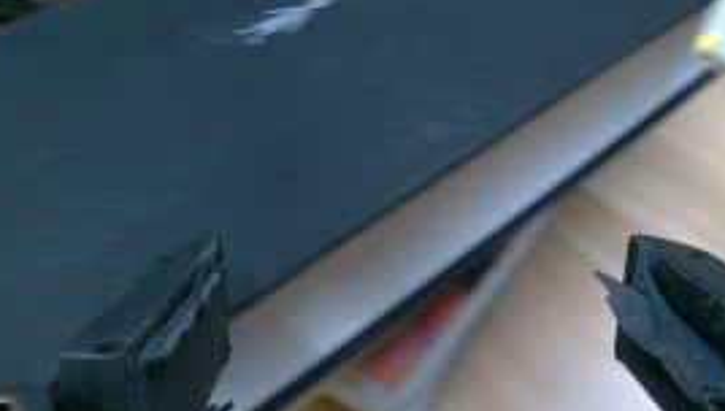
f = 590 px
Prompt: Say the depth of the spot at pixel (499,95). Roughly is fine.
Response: 16 centimeters.

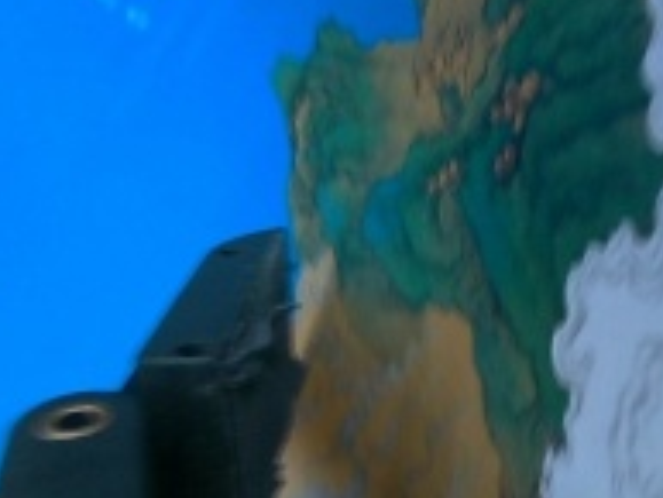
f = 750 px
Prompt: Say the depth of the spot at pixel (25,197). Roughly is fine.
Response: 14 centimeters.

